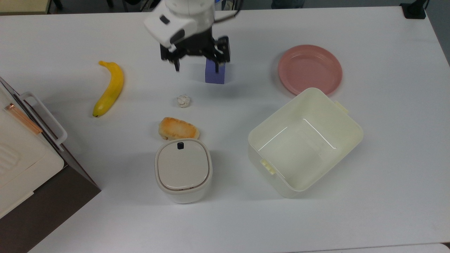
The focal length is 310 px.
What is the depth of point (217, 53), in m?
0.70
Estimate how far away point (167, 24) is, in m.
0.54
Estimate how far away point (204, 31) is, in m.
0.58
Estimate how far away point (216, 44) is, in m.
0.65
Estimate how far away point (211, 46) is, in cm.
64.6
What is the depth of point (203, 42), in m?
0.61
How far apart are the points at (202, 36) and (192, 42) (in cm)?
2.2
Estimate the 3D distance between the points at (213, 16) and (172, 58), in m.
0.16
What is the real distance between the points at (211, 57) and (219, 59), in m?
0.03
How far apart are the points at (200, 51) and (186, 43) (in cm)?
5.2
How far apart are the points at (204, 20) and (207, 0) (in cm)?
3.8
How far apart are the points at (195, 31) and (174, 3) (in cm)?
6.5
